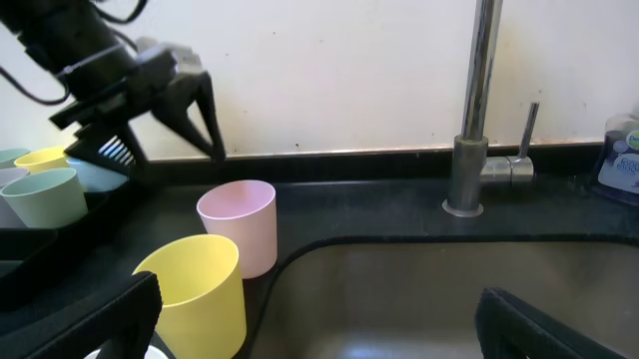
From the viewpoint of someone facing the lens, which side is the pink cup on when compared to the faucet, left or right?
1) left 2) right
-> 2)
To measure how far the faucet is from the gripper, holding the tape's zero end at the gripper, which way would the tape run as seen from the camera, right or left?
1) left 2) right
-> 2)
From the camera's view, if a tape measure were pulled out from the pink cup to reach the gripper, which way would it extend, right or left?
1) right 2) left
-> 1)
Which is nearer to bumping into the top border of the picture: the pink cup or the faucet?
1) the pink cup 2) the faucet
-> 2)
